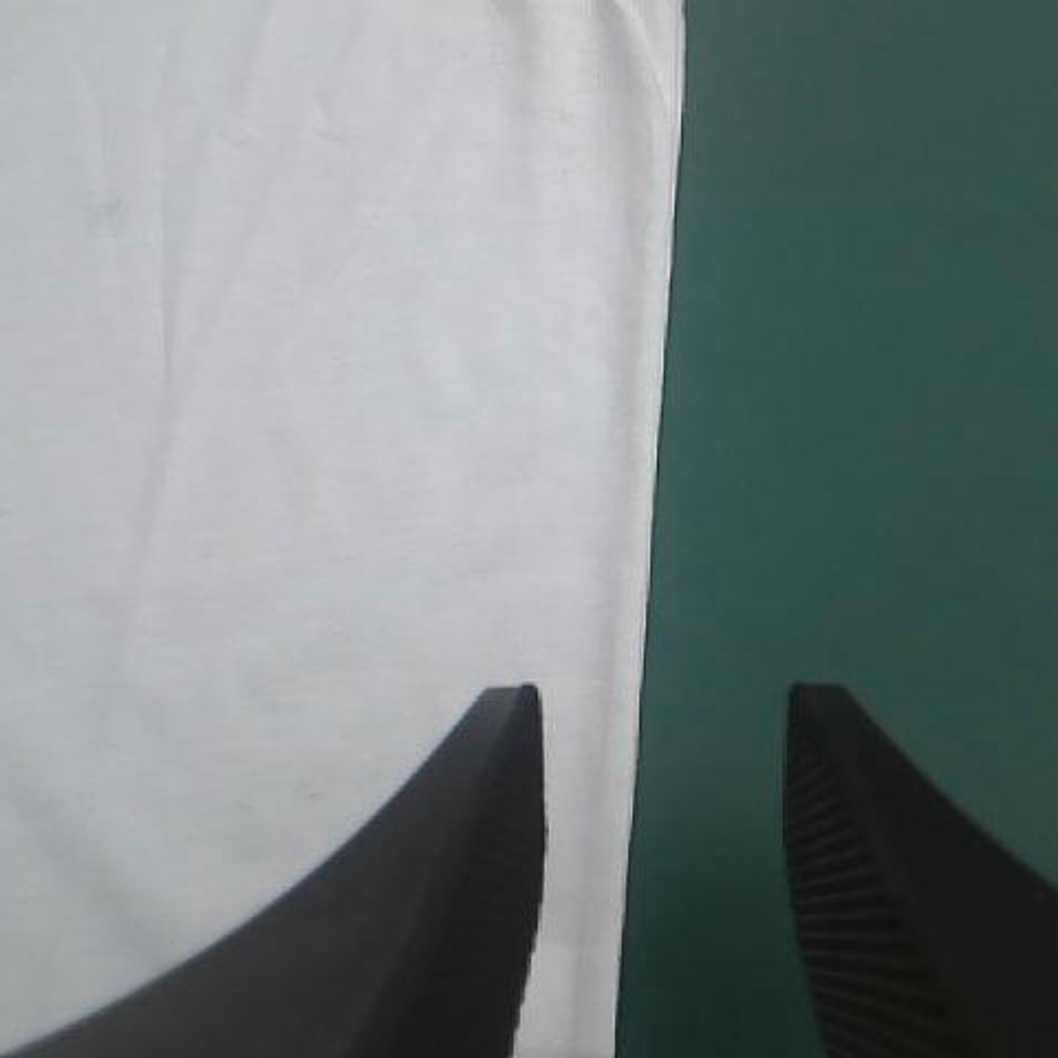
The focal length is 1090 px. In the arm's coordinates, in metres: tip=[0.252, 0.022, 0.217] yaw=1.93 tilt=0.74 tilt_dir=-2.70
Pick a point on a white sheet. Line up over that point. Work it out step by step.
White sheet: at (305, 270)
Going straight down, the gripper lands at: (683, 839)
Offset right in the picture ≈ -0.106 m
Offset up in the picture ≈ 0.149 m
Picture right, in the arm's axes = (cos(yaw), sin(yaw)) = (cos(1.93), sin(1.93)) = (-0.352, 0.936)
Picture up, in the arm's axes = (-sin(yaw), cos(yaw)) = (-0.936, -0.352)
Move = offset right · picture right + offset up · picture up = -0.106 · (-0.352, 0.936) + 0.149 · (-0.936, -0.352) = (-0.102, -0.152) m
Goal = tip + move = (0.252, 0.022) + (-0.102, -0.152) = (0.150, -0.130) m
Length of the move = √((-0.102)² + (-0.152)²) = 0.183 m
Lined up before moving (within 0.02 m)? 0.183 ≥ 0.02, so no
